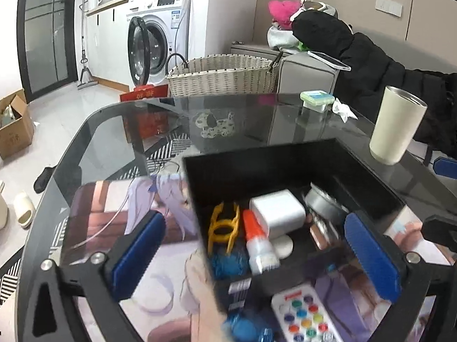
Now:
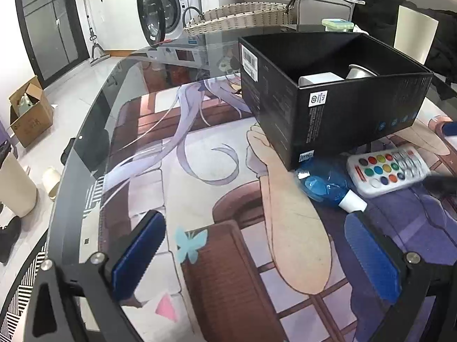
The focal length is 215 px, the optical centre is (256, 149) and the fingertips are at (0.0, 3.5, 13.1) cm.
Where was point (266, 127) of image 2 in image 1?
[205, 258]
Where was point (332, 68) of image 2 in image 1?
[291, 183]
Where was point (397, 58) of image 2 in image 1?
[371, 182]
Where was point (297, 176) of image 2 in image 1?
[226, 321]
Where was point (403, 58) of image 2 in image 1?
[379, 184]
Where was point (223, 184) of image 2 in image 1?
[158, 315]
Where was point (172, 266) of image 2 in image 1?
out of view
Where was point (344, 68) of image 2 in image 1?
[305, 184]
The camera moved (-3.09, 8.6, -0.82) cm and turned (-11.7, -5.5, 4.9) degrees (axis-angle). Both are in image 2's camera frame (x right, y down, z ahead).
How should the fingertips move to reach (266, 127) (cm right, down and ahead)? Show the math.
Same point in image 1: (205, 258)
Lens distortion: too large to triangulate
Estimated depth ~ 18.8 cm
Right of the camera = (x - centre x) * depth / focal length = (266 - 256) * 18.8 / 215 = 0.9 cm
Down from the camera = (y - centre y) * depth / focal length = (127 - 149) * 18.8 / 215 = -1.9 cm
Offset = (right, down, depth) - fingertips = (0.9, -1.9, 18.8) - (0.0, 3.5, 13.1) = (0.9, -5.4, 5.7) cm
Is that point where the fingertips would close? no
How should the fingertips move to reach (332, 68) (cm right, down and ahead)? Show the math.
Same point in image 1: (291, 183)
Lens distortion: too large to triangulate
Estimated depth ~ 25.2 cm
Right of the camera ~ 9.9 cm
Down from the camera ~ -10.6 cm
Offset = (right, down, depth) - fingertips = (9.9, -10.6, 25.2) - (0.0, 3.5, 13.1) = (9.9, -14.1, 12.1) cm
Is that point where the fingertips would close? no
